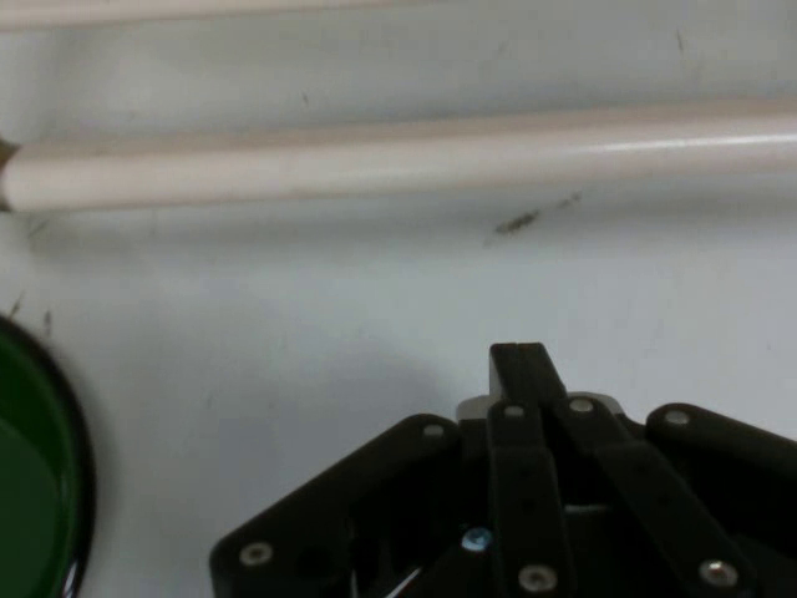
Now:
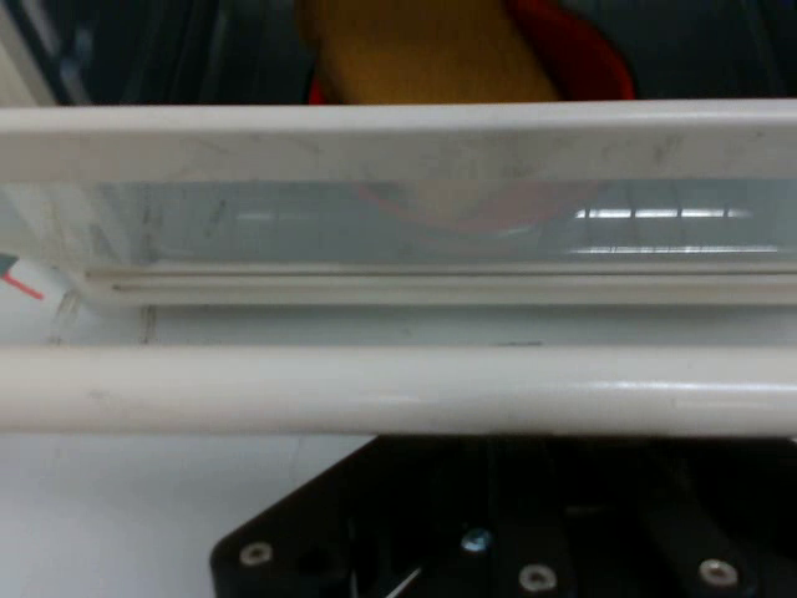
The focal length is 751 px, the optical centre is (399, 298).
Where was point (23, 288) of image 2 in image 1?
out of view
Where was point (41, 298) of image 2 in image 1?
out of view
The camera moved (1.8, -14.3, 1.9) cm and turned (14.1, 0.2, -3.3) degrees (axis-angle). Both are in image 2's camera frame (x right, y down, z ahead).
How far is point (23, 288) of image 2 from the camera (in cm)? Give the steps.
In image 1: out of view, so can't triangulate
Depth by eye ≈ 41.4 cm
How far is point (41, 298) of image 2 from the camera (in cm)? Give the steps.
In image 1: out of view, so can't triangulate
Depth by eye ≈ 41.1 cm
